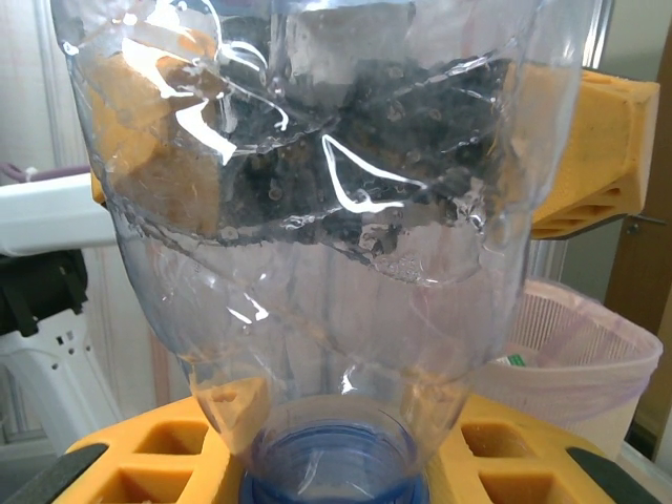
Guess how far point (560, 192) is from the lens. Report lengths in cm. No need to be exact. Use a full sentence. Point (560, 192) appears at a camera distance of 11 centimetres.
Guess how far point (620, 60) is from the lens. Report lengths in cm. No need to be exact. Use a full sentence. Point (620, 60) appears at a camera distance of 216 centimetres.
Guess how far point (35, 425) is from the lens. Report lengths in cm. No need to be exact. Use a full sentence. Point (35, 425) appears at a camera distance of 66 centimetres.
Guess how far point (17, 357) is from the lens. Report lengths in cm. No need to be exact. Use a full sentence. Point (17, 357) appears at a camera distance of 37 centimetres.
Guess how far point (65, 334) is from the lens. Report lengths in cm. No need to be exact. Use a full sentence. Point (65, 334) appears at a camera distance of 38 centimetres.
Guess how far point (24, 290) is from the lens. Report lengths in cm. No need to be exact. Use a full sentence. Point (24, 290) appears at a camera distance of 36 centimetres.
